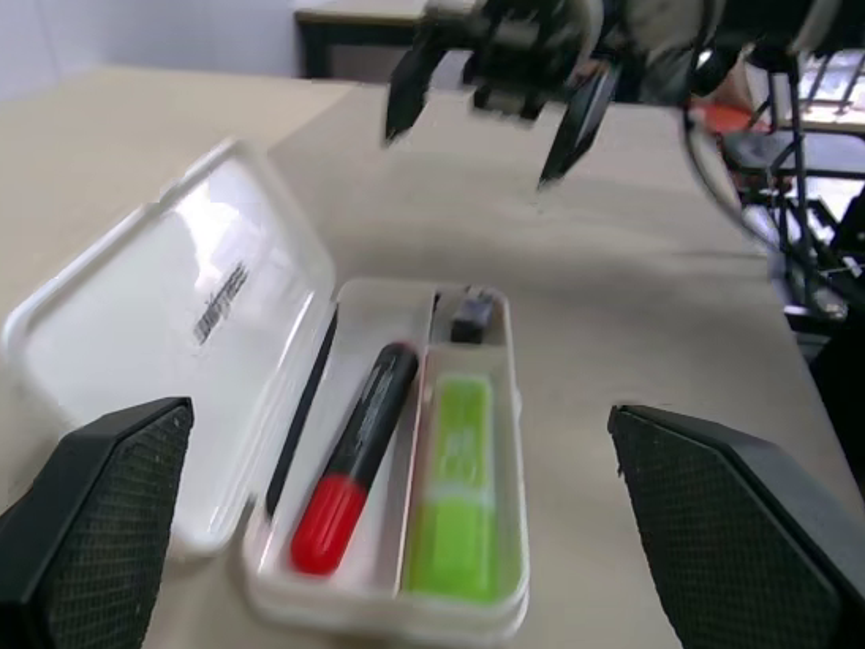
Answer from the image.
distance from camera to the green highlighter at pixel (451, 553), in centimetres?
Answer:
20.2
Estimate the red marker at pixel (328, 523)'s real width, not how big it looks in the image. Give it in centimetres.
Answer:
1.7
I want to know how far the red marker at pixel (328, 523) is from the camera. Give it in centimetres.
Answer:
21.3
